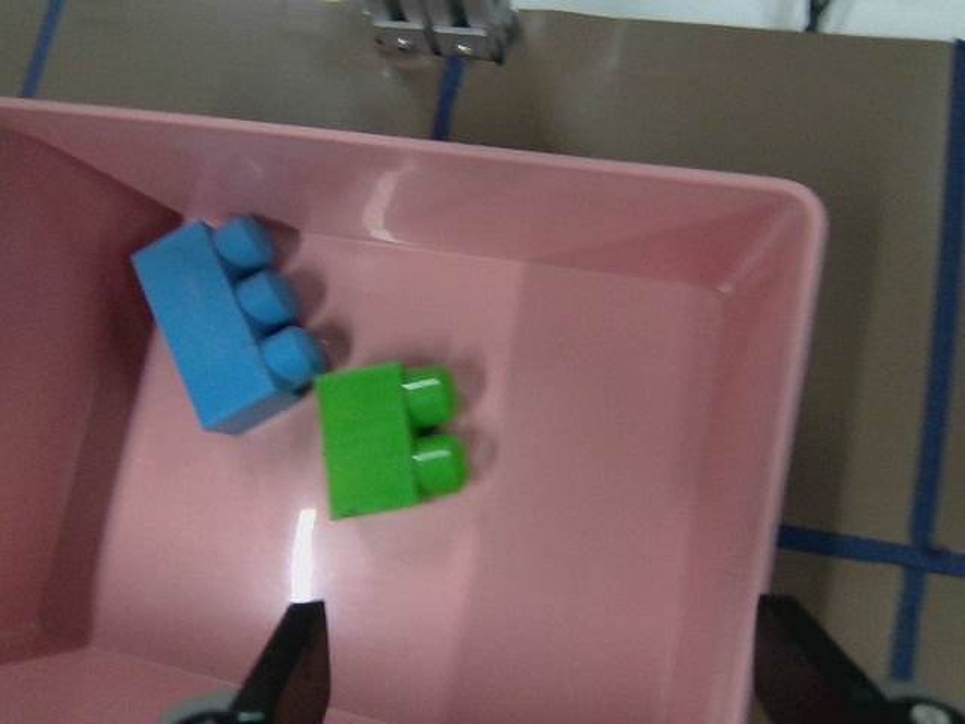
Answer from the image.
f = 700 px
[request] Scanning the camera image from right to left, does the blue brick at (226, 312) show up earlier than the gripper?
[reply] No.
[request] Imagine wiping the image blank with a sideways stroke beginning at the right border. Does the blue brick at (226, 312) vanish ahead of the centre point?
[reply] No.
